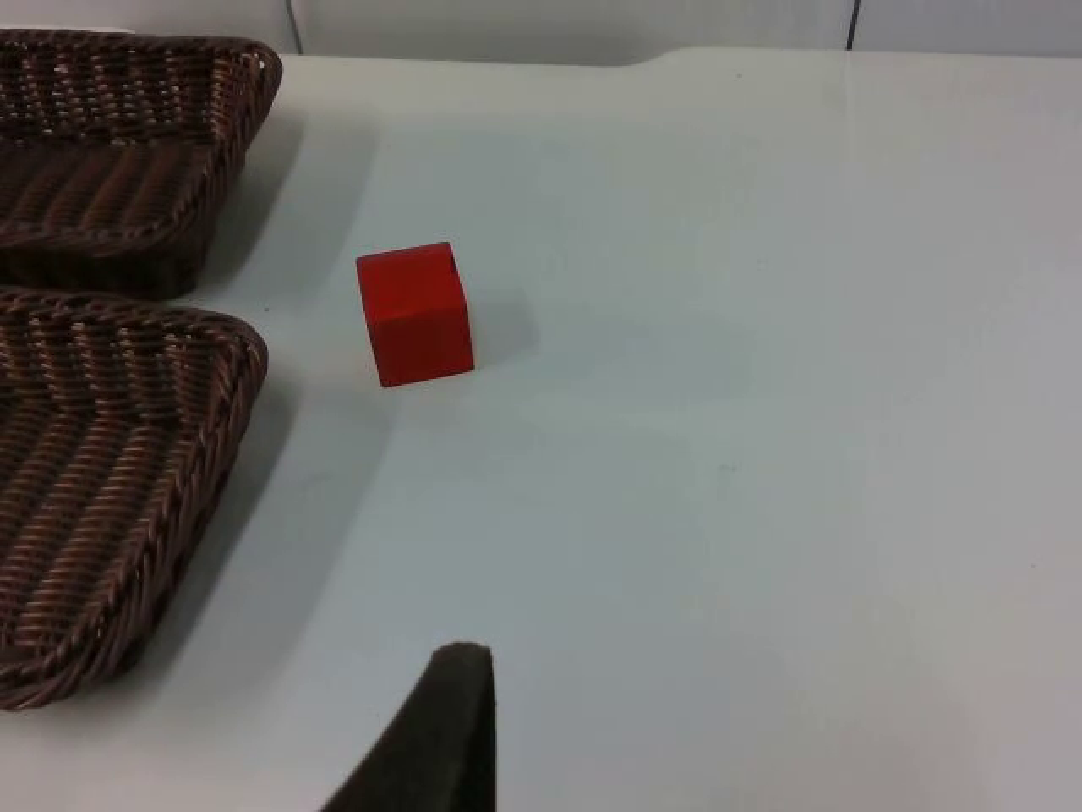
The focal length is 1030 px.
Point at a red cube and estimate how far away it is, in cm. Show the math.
Position in the image: (411, 288)
Endpoints: (404, 249), (428, 378)
Apparent span = √((428 - 404)² + (378 - 249)²) = 131 px
Real span ≈ 6.7 cm
Distance from the camera = focal length × real span / apparent span = 1030 × 6.7 / 131 = 52.7 cm
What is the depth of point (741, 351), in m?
0.53
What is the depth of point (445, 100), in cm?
69.7
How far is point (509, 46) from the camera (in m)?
0.75
